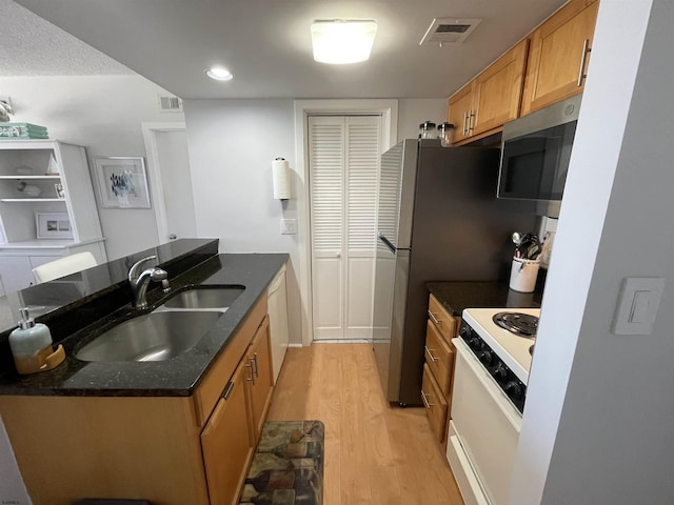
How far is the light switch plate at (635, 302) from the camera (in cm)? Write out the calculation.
Edges: (644, 277), (632, 335)
Real size ~ 12.3 cm
Size in pixels = sqrt((644 - 632)**2 + (335 - 277)**2) = 59 px
Focal length ~ 280 px
Distance = focal length * real size / size in pixels = 280 * 12.3 / 59 = 58.4 cm
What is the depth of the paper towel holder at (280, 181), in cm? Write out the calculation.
Edges: (280, 157), (282, 200)
Real size ~ 35.4 cm
Size in pixels = sqrt((282 - 280)**2 + (200 - 157)**2) = 43 px
Distance = focal length * real size / size in pixels = 280 * 35.4 / 43 = 230.5 cm
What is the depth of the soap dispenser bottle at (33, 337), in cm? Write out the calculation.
Edges: (25, 307), (25, 375)
Real size ~ 21.7 cm
Size in pixels = 375 - 307 = 68 px
Distance = focal length * real size / size in pixels = 280 * 21.7 / 68 = 89.4 cm
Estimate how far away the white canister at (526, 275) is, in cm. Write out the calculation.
Edges: (526, 259), (521, 293)
Real size ~ 19.5 cm
Size in pixels = sqrt((526 - 521)**2 + (293 - 259)**2) = 34 px
Distance = focal length * real size / size in pixels = 280 * 19.5 / 34 = 160.6 cm
